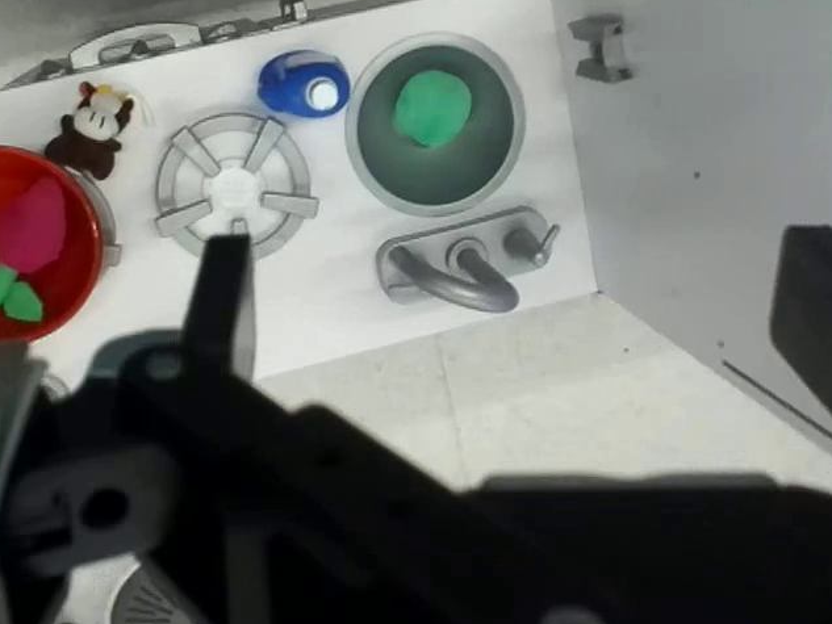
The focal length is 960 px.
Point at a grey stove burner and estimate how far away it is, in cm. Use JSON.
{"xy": [231, 188], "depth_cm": 81.1}
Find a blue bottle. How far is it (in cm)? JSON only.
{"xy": [301, 79], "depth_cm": 72.3}
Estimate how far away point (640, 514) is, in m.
0.088
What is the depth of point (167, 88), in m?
0.806
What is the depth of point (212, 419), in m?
0.098
